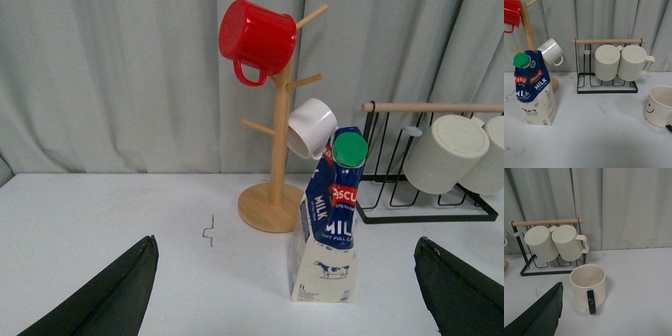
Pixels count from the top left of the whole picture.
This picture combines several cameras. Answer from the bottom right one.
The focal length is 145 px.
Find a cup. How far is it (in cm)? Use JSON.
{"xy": [579, 292], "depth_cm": 35.3}
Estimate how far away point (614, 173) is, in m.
0.460
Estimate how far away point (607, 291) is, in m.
0.441
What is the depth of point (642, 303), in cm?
39.8
